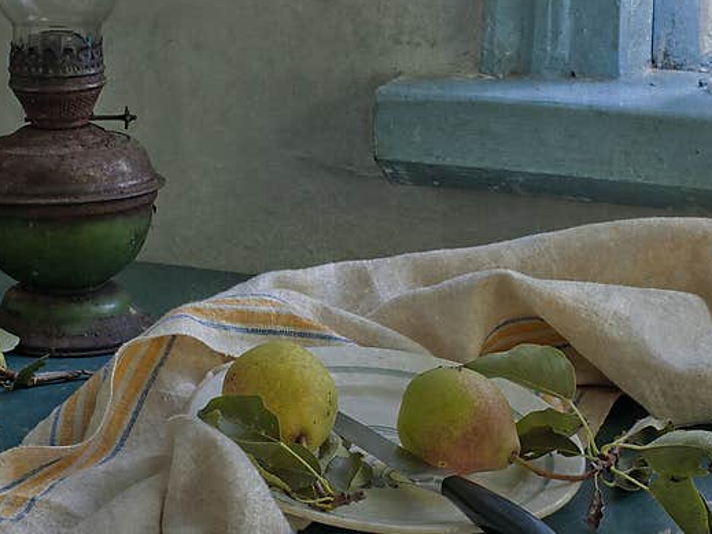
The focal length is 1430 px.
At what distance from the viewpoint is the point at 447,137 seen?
1.18 meters

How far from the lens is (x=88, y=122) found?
99 cm

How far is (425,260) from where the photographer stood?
959 millimetres

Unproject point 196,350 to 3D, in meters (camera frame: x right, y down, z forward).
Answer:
(-0.09, 0.05, 0.84)

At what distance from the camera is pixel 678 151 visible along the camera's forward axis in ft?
3.59

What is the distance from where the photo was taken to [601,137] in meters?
1.13

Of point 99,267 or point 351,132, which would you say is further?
point 351,132

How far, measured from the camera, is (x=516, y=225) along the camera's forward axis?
1221 millimetres

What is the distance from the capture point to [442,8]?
121 centimetres

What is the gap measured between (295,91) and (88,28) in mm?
310

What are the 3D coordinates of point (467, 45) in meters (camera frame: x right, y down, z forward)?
(0.09, -0.19, 1.21)

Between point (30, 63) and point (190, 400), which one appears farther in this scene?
point (30, 63)

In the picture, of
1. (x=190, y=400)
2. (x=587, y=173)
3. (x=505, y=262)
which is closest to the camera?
(x=190, y=400)

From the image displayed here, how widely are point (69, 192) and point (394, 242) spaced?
40cm

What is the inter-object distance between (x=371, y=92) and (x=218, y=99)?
0.15 meters

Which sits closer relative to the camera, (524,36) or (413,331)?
(413,331)

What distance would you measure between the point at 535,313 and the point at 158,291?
39 cm

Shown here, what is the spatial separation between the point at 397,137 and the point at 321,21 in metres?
0.14

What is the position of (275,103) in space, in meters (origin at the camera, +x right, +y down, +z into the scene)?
(-0.07, -0.15, 1.29)

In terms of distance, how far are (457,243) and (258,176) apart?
20 cm

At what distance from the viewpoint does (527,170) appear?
1.16 m

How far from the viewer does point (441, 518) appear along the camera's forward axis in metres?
0.68

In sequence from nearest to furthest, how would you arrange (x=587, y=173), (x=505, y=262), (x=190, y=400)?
1. (x=190, y=400)
2. (x=505, y=262)
3. (x=587, y=173)
